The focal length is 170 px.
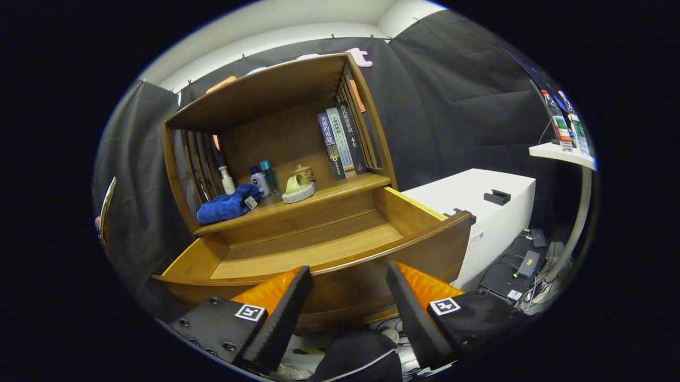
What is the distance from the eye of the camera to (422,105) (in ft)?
3.225

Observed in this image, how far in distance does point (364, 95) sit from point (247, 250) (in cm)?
57.2

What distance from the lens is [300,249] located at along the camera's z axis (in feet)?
1.338

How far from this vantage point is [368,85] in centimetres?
94.5

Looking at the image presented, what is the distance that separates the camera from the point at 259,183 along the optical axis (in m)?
0.618

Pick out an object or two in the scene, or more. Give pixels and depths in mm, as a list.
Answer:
- drawer (314, 250): 391 mm
- blue towel (225, 205): 382 mm
- wooden cabinet (287, 158): 696 mm

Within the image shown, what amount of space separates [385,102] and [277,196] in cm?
98.5

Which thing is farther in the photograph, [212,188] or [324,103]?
[324,103]

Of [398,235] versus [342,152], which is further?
[342,152]

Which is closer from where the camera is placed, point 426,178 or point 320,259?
point 320,259

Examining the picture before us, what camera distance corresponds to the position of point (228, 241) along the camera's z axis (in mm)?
469

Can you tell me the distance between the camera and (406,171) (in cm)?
110.3

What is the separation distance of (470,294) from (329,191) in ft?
1.238

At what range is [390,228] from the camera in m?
0.402

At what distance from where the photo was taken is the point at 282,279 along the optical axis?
0.370 feet

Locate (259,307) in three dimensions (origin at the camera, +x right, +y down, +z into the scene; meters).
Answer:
(-0.044, 0.066, 0.065)

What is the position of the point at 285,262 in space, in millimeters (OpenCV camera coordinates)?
(-136, 171, 358)

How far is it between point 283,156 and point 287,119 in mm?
190
